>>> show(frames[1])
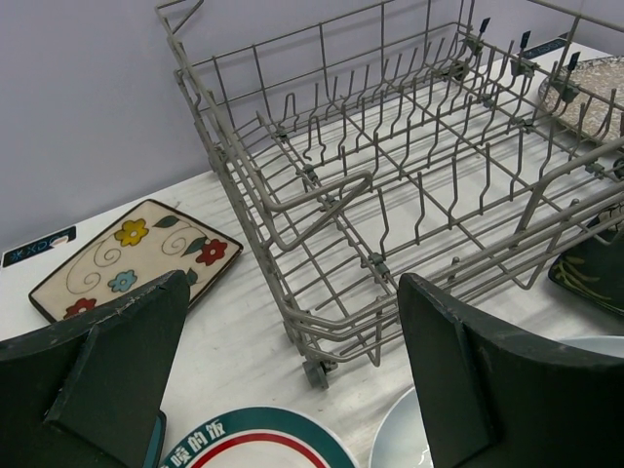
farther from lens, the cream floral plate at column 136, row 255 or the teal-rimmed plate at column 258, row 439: The cream floral plate
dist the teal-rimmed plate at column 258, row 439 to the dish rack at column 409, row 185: 37cm
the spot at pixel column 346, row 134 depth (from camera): 63cm
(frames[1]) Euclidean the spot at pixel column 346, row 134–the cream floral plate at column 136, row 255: 37cm
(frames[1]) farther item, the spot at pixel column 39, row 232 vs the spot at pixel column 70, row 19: The spot at pixel column 39, row 232
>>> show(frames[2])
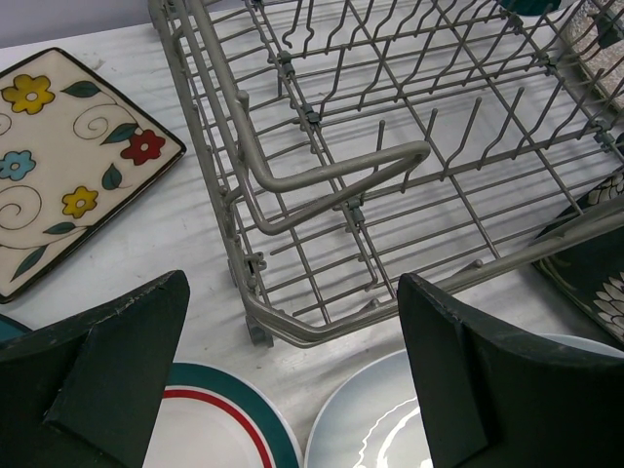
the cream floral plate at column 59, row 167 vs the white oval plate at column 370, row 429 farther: The cream floral plate
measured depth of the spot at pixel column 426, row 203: 40cm
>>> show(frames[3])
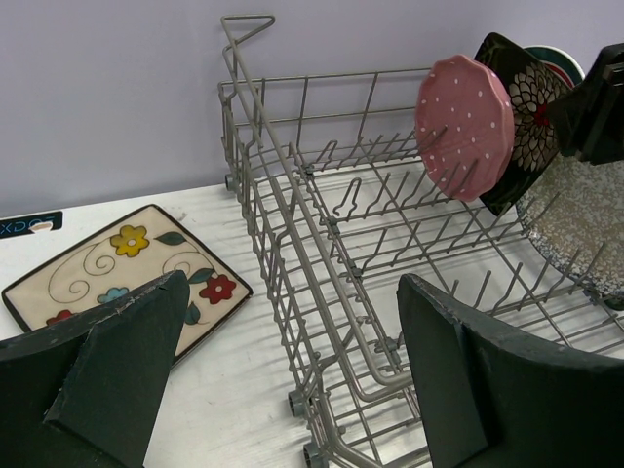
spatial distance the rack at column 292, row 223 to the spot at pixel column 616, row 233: 43cm
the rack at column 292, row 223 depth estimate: 32cm
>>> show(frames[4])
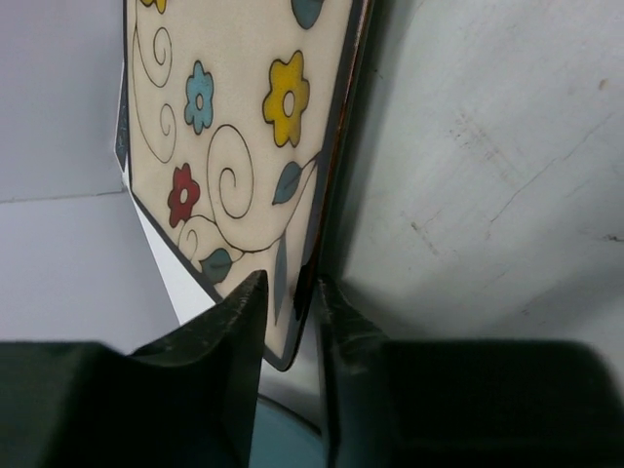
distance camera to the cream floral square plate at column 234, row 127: 17cm
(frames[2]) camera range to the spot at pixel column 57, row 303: 33cm
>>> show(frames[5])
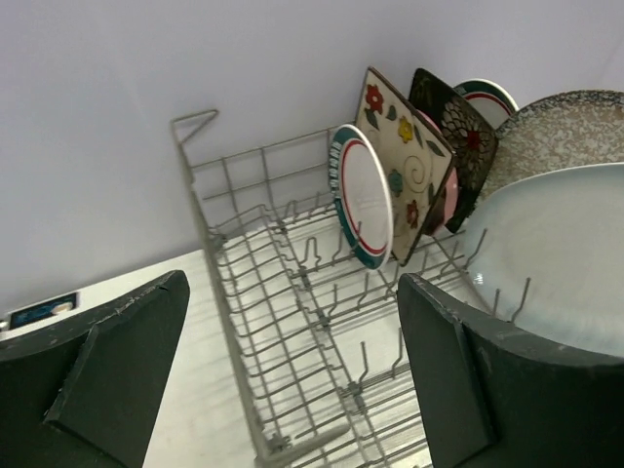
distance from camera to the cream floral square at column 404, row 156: 51cm
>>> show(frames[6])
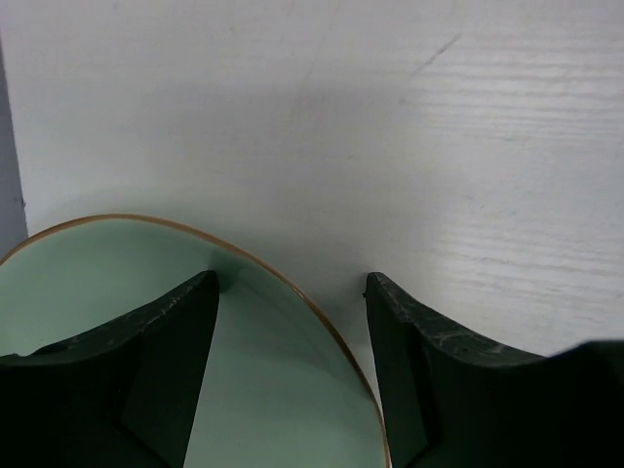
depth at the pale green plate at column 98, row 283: 18cm
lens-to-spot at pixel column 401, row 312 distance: 10cm
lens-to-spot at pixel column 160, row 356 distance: 9cm
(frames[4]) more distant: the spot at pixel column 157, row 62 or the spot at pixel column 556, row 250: The spot at pixel column 157, row 62
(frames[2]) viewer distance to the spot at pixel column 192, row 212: 37cm
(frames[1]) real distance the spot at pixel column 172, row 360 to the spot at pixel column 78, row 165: 53cm
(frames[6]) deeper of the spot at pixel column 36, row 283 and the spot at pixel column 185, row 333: The spot at pixel column 36, row 283
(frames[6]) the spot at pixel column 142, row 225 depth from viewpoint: 16cm
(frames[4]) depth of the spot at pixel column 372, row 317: 10cm
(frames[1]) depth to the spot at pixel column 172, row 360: 13cm
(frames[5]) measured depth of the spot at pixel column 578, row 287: 41cm
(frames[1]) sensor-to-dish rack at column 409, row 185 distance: 54cm
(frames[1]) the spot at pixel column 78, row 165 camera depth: 55cm
